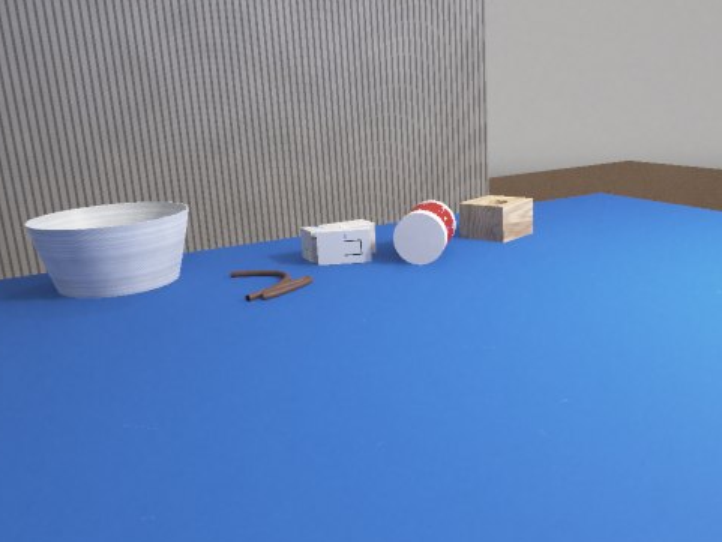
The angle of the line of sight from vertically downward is 76°.
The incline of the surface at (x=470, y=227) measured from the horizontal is 90°.
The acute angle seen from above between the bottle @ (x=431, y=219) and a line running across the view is 75°.
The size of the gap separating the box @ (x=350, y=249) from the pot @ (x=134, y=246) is 12.9 centimeters.
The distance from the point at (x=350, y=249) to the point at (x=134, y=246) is 21.2 centimeters.
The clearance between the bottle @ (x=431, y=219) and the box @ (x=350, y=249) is 2.6 centimeters.
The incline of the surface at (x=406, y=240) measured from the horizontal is 90°.
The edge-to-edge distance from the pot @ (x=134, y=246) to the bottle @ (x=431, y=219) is 20.7 centimeters.
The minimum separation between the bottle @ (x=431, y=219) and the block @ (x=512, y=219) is 2.2 centimeters.
